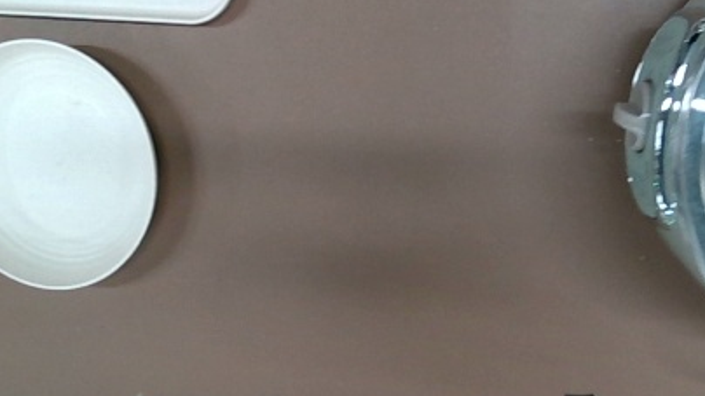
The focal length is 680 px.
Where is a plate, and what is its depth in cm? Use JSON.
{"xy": [42, 143], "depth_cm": 54.4}
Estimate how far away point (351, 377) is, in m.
0.525
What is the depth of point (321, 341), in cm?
52.5
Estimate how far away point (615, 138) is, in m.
0.459
